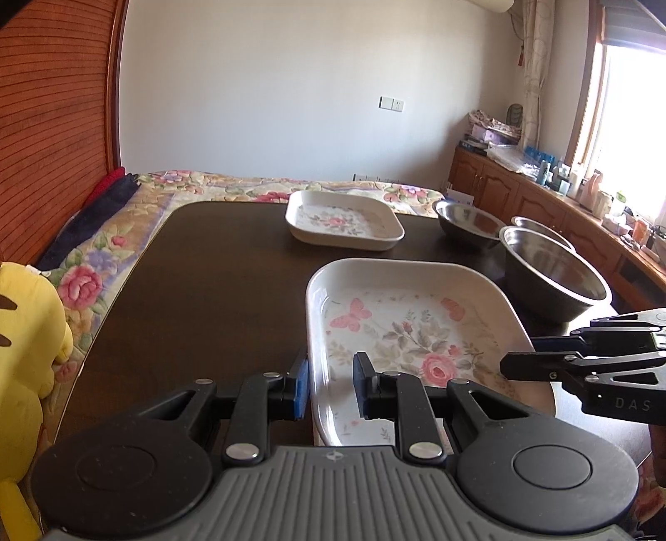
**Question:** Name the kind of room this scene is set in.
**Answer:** A bedroom

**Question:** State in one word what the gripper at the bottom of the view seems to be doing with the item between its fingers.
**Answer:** Grasping

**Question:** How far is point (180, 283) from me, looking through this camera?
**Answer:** about 27.1 centimeters

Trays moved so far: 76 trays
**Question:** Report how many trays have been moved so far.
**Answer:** So far, 76 trays have been moved.

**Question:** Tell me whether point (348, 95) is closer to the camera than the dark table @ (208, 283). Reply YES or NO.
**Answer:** NO

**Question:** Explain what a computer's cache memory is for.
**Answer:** Cache memory keeps frequently used data close to the processor so it can be reached faster.

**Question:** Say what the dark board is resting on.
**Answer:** A floral-covered bed

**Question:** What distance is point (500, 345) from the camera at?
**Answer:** about 19.1 centimeters

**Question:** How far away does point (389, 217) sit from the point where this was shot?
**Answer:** about 43.1 centimeters

